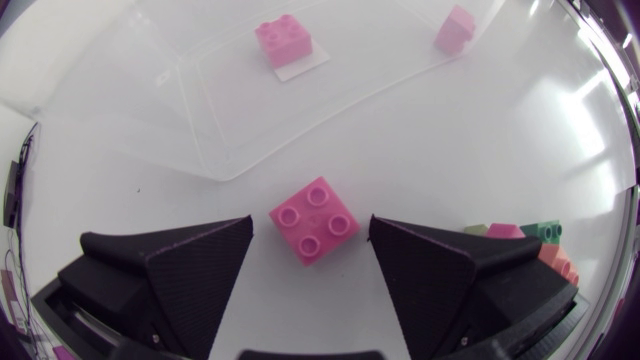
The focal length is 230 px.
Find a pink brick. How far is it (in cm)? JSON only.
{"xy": [314, 217], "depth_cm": 9.8}
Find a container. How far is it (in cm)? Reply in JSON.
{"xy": [200, 100], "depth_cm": 15.3}
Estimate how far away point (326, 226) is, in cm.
9.7
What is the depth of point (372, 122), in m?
0.132
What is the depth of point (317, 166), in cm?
12.7
